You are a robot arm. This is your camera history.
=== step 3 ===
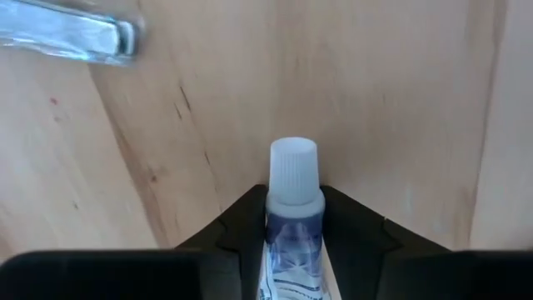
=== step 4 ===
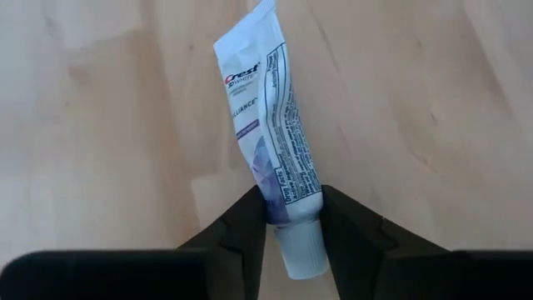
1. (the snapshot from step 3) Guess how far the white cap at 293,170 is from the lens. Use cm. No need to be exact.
9 centimeters
